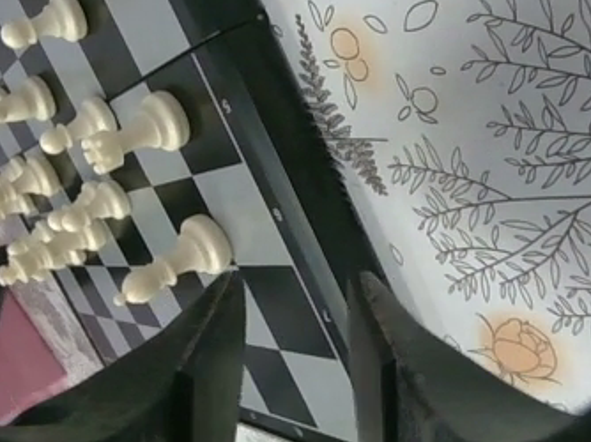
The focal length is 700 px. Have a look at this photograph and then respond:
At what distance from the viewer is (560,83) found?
0.123m

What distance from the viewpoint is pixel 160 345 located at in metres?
0.102

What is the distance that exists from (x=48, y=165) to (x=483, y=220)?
0.722 feet

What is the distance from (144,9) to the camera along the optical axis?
18.5 cm

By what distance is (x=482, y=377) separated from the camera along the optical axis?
0.089 m

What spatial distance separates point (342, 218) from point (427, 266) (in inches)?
1.02

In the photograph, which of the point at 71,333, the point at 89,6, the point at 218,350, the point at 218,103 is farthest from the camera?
the point at 71,333

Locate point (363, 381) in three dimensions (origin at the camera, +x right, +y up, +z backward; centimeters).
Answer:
(1.1, -2.6, -11.4)

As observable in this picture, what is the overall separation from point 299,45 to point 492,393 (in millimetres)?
112

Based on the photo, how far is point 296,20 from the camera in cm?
16.8

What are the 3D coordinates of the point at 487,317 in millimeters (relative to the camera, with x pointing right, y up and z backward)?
(47, -23, -168)

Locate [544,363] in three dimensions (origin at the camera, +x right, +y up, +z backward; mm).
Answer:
(58, -33, -162)

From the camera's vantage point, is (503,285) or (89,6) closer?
(503,285)

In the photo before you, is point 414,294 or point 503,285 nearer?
point 503,285

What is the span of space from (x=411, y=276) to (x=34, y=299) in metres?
0.476

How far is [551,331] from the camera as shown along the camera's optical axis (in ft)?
0.508

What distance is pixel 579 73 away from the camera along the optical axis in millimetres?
119

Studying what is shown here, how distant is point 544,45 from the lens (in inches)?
4.80

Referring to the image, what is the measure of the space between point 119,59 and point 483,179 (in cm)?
11.9

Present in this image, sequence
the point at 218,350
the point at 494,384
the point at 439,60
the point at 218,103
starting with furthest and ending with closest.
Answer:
the point at 218,103 > the point at 439,60 > the point at 218,350 > the point at 494,384

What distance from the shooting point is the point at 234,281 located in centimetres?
13.9

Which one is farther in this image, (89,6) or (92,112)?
(92,112)

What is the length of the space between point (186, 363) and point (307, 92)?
0.102 metres
